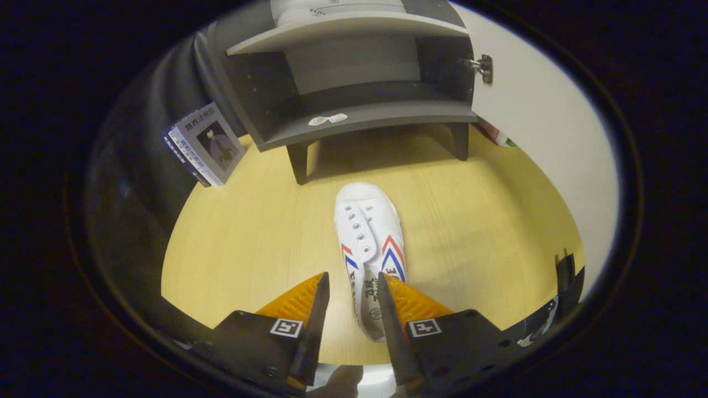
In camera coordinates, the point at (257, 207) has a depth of 31.9 centimeters.
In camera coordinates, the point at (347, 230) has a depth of 20.4 centimeters.
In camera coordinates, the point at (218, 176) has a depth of 37.1 centimeters.
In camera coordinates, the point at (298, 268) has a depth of 24.0 centimeters.
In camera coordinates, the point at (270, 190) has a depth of 33.8 centimeters.
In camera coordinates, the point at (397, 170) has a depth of 31.0 centimeters.
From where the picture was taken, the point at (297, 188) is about 32.8 centimeters away.
